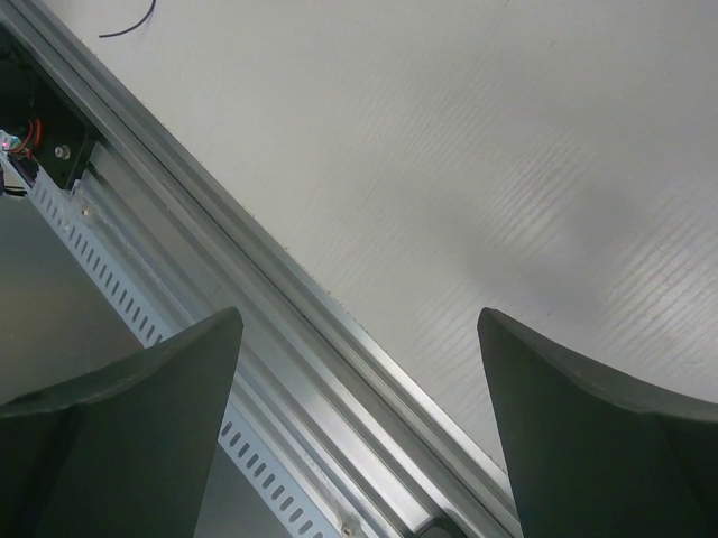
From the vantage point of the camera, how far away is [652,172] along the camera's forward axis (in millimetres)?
220

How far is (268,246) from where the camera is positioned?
1.049 feet

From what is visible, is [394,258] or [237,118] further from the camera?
[237,118]

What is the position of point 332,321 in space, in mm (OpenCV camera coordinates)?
(-20, 37, 303)

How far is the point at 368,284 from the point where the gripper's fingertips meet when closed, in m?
0.14

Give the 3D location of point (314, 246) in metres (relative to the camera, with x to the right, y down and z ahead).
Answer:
(-0.033, -0.015, 0.303)

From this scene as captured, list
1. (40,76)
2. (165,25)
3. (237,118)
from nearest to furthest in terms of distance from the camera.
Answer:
(237,118) → (165,25) → (40,76)

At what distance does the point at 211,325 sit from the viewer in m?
0.12

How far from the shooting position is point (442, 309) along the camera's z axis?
271 mm

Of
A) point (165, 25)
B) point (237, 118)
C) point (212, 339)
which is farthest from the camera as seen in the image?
point (165, 25)

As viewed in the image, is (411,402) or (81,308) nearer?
(411,402)

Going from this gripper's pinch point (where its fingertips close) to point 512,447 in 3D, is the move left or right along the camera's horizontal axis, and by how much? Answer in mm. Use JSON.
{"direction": "right", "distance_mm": 43}

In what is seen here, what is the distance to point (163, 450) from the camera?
92mm

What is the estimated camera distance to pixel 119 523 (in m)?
0.08

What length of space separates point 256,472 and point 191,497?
0.851 feet

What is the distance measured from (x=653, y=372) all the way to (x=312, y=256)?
0.701 ft

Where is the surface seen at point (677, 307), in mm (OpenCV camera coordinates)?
(162, 21, 221)

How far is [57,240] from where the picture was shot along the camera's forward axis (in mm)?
429

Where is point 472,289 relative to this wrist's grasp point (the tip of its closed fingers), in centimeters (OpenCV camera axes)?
(6.8, -0.4, 11.2)

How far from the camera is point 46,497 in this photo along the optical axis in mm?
61

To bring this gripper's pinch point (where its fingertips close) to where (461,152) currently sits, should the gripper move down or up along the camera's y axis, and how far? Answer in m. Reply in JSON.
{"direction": "up", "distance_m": 0.085}

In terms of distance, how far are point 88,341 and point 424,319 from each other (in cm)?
33.9

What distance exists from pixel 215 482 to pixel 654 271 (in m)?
0.35

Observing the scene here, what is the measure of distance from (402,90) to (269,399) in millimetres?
238

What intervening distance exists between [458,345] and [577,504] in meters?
0.19

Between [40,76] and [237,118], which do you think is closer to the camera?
[237,118]

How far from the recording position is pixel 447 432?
0.911 feet
